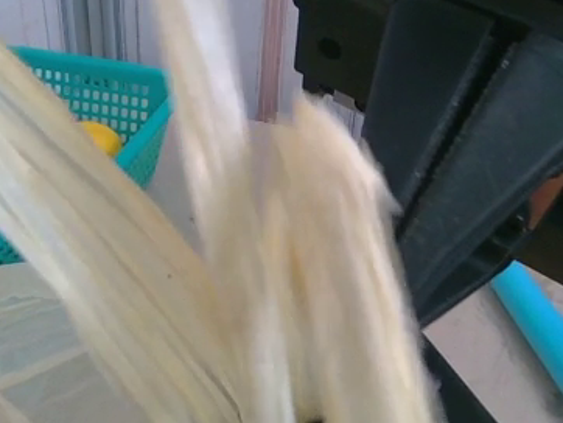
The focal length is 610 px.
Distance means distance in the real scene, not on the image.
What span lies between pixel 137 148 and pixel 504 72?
1.382 feet

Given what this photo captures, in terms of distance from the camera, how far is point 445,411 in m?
0.075

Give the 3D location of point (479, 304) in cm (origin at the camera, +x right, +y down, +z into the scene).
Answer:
(16.9, 7.8, 52.0)

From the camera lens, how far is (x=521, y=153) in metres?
0.100

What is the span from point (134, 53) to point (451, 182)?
2.619 ft

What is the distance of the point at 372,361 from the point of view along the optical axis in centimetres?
7.8

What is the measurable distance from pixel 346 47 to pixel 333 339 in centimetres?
7.9

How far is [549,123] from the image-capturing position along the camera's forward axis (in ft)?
0.330

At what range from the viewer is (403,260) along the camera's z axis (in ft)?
0.328

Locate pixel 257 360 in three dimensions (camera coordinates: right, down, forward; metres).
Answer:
(-0.003, 0.020, 0.084)

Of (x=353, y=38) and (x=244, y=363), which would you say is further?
(x=353, y=38)

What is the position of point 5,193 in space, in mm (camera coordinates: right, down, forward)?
(-40, -3, 89)

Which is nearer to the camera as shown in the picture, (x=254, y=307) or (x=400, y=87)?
(x=254, y=307)

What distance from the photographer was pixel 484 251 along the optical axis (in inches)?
5.31

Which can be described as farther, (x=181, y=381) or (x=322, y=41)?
(x=322, y=41)

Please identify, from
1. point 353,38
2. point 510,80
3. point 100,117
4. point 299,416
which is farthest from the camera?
point 100,117

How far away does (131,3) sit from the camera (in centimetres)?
79.4

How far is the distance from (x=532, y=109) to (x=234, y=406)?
2.68 inches

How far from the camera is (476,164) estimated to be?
0.330 ft

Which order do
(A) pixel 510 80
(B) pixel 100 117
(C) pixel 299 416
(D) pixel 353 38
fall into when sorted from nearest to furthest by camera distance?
(C) pixel 299 416 → (A) pixel 510 80 → (D) pixel 353 38 → (B) pixel 100 117

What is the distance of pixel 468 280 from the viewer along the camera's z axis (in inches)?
5.22

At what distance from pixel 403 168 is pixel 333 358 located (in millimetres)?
38

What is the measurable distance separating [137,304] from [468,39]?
0.073m
